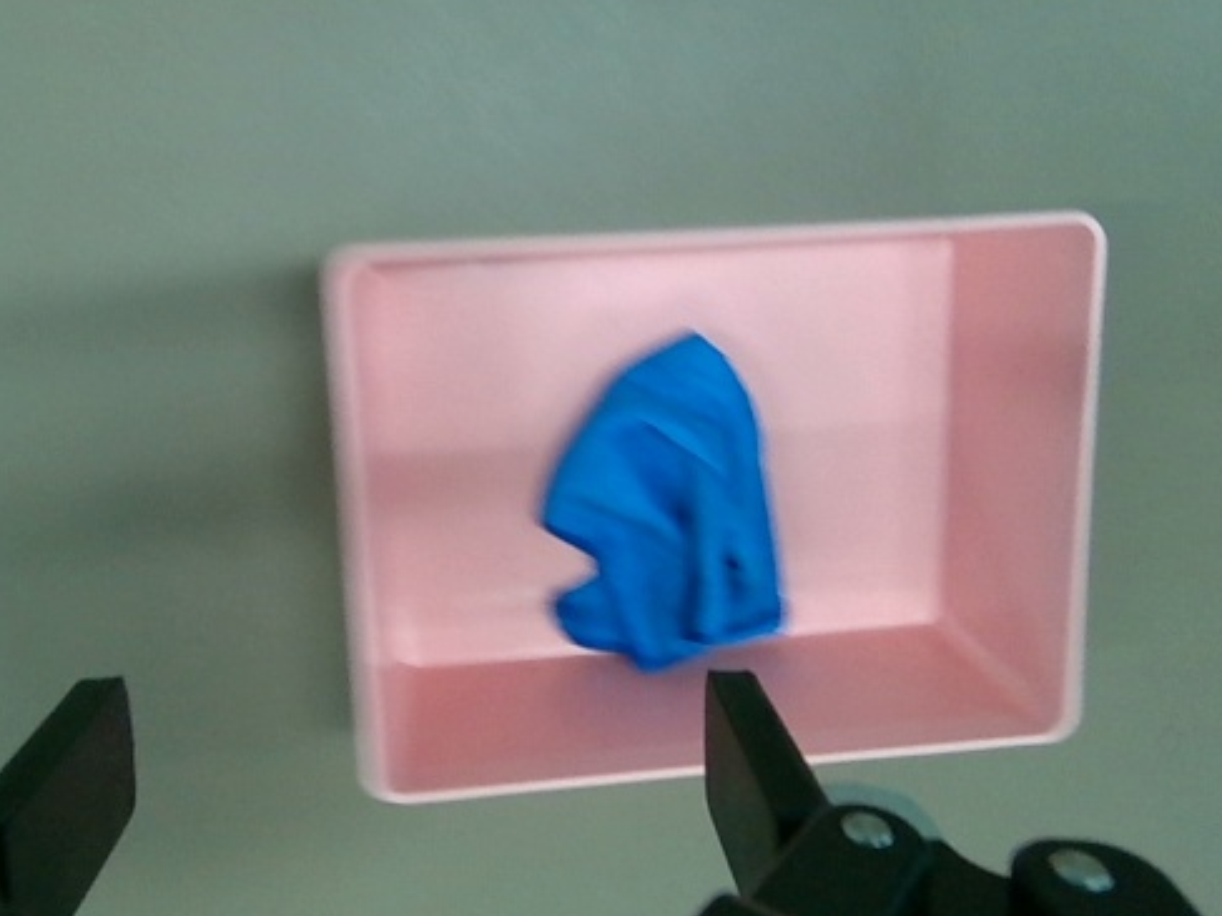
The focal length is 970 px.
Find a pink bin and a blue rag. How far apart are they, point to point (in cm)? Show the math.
Pink bin: pixel (914, 357), depth ~ 50.7 cm
Blue rag: pixel (658, 490), depth ~ 47.7 cm
Difference across the image ~ 15.4 cm
Depth difference = 50.7 - 47.7 = 3.0 cm
Straight-line distance = sqrt(difference across the image**2 + depth difference**2) = sqrt(15.4**2 + 3.0**2) = 15.7 cm
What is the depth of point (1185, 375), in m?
0.519
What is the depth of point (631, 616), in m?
0.498
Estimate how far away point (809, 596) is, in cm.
52.7
